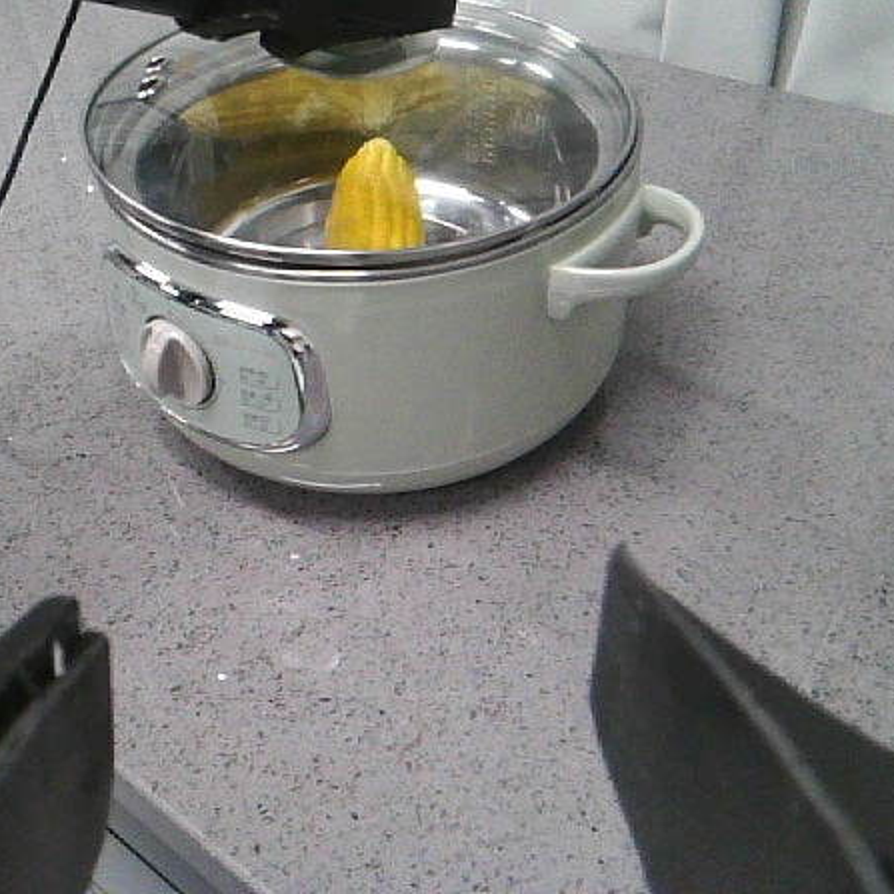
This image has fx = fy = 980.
Should you shift left or right to be lined up with the pot seen at (409, 369)? Going by the photo, right.
On which side, left or right, of the fingers is the corn seen at (375, 215)? Right!
Forward gap along the tool axis between gripper tips and the corn seen at (375, 215)? 36.0cm more.
Please estimate how far the pot seen at (409, 369) lies ahead of the gripper tips along its pointing axis. Still 25.8cm.
